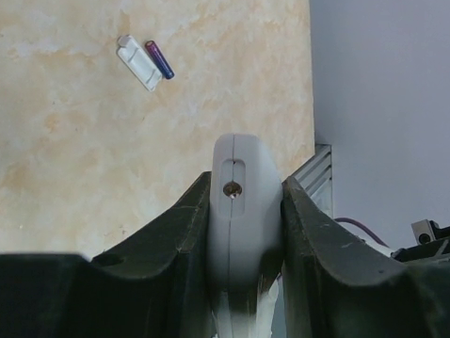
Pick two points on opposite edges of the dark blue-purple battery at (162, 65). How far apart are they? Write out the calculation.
Physical span ≈ 4.3 cm
Opposite edges: (147, 42), (171, 78)
Span in pixels = √((171 − 147)² + (78 − 42)²) = 43 px
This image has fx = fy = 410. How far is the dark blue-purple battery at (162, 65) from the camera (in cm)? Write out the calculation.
Depth = focal length × physical span ÷ span in pixels = 410 × 4.3 ÷ 43 = 41.0 cm
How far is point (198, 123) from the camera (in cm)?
47.3
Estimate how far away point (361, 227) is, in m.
0.86
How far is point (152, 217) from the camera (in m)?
0.42
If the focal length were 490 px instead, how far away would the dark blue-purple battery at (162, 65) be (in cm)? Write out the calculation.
Depth = focal length × physical span ÷ span in pixels = 490 × 4.3 ÷ 43 = 49.0 cm
